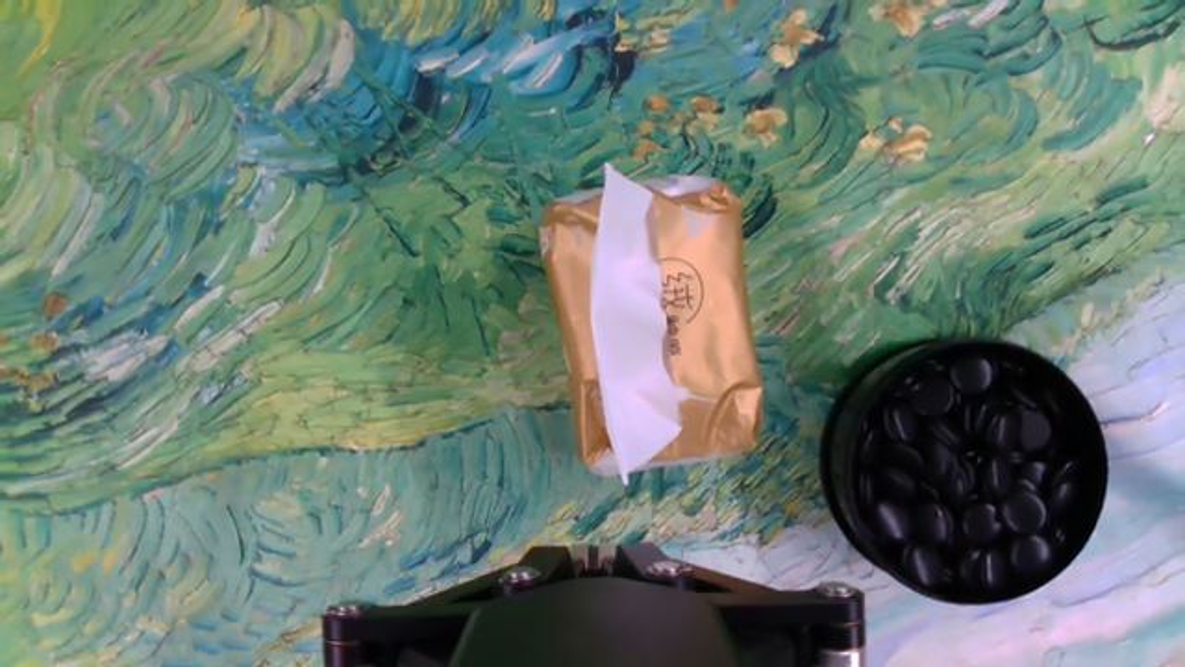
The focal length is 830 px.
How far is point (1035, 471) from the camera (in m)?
0.413
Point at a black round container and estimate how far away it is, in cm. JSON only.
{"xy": [963, 471], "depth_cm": 40.5}
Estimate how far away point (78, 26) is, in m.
0.431
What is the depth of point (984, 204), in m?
0.451
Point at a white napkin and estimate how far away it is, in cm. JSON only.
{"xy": [630, 334], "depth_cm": 35.8}
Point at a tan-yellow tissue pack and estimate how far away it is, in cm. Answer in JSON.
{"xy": [713, 334], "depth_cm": 39.2}
